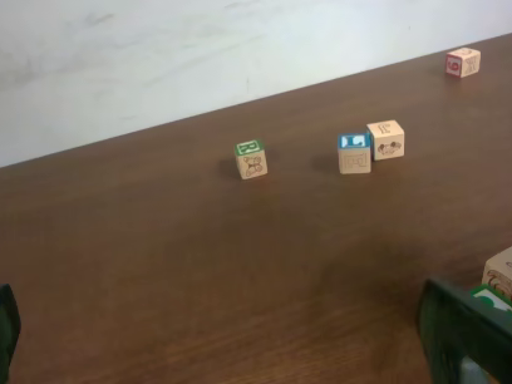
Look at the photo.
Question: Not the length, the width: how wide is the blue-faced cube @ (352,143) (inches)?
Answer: 1.2 inches

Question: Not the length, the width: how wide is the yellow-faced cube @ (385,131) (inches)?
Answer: 1.3 inches

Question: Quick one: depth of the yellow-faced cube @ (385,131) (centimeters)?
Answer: 42.0 centimeters

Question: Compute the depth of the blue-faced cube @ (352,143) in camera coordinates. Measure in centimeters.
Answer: 41.2 centimeters

